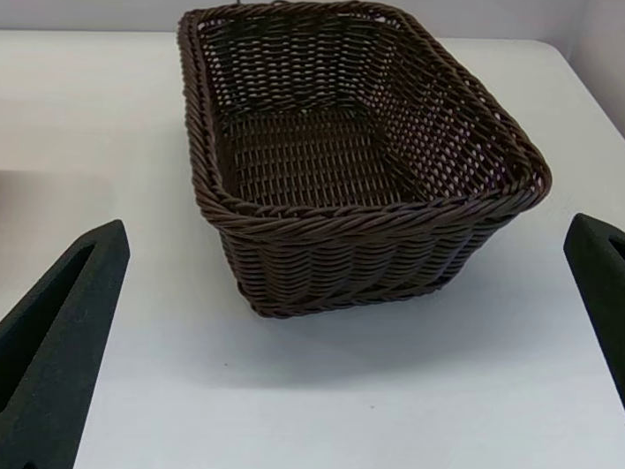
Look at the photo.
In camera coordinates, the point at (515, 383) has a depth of 13.6 in.
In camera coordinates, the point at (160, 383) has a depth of 13.1 in.
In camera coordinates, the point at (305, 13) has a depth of 21.1 in.
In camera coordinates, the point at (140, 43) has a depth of 28.3 in.
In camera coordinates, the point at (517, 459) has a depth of 12.0 in.
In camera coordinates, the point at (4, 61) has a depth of 26.6 in.
